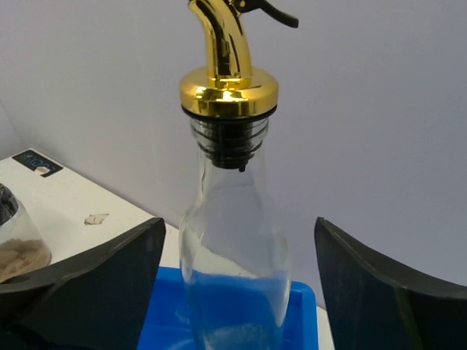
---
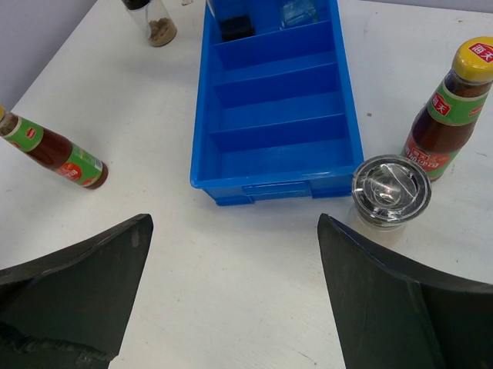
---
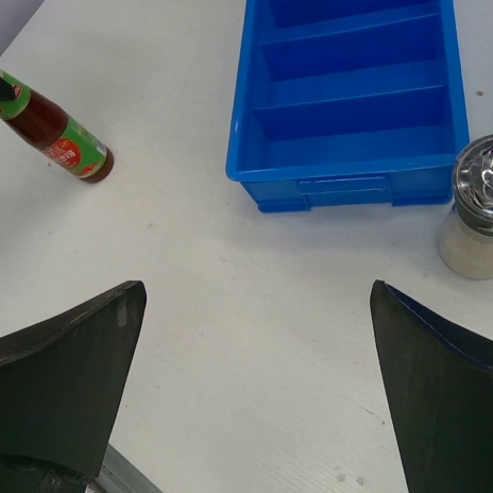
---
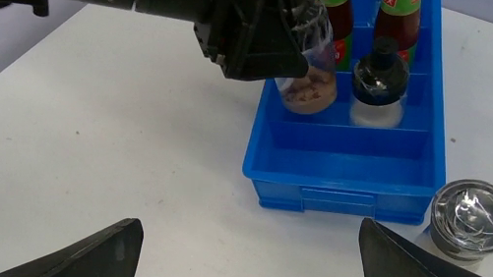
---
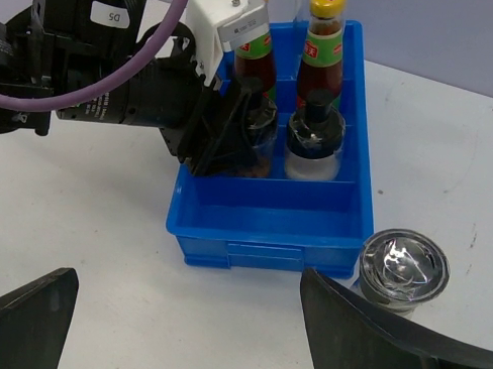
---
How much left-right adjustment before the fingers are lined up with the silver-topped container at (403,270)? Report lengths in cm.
15.3 right

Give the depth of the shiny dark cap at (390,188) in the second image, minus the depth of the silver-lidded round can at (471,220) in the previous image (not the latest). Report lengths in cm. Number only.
-3.8

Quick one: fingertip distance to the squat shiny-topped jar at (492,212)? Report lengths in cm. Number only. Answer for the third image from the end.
17.1

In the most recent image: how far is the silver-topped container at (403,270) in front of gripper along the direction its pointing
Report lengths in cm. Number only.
8.2

